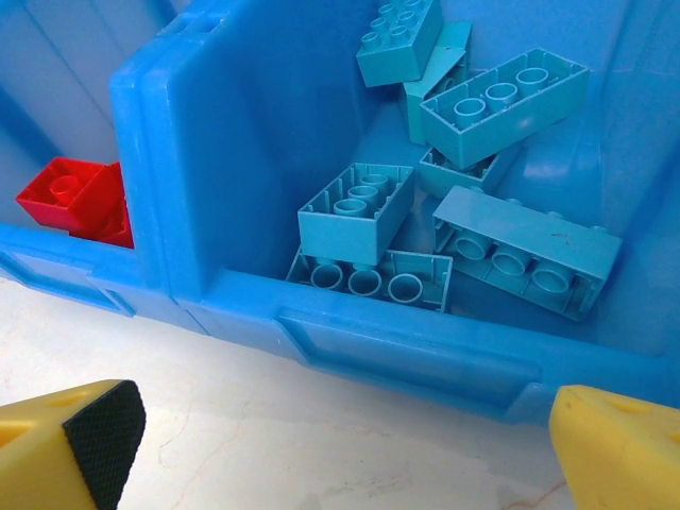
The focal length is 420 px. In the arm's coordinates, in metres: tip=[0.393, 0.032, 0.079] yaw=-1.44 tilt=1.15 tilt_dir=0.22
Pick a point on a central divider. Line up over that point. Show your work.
Central divider: at (159, 159)
Where the gripper would land: (377, 469)
Error right in the image ≈ -0.049 m
Error up in the image ≈ 0.064 m
Image right, in the arm's axes = (cos(yaw), sin(yaw)) = (cos(-1.44), sin(-1.44)) = (0.130, -0.991)
Image up, in the arm's axes = (-sin(yaw), cos(yaw)) = (0.991, 0.130)
Move = error right × image right + error up × image up = -0.049 × (0.130, -0.991) + 0.064 × (0.991, 0.130) = (0.057, 0.057) m
New position = tip + move = (0.393, 0.032) + (0.057, 0.057) = (0.450, 0.089) m
Distance to move = √(0.057² + 0.057²) = 0.081 m
Lined up to begin with (within 0.02 m)? 0.081 ≥ 0.02, so no
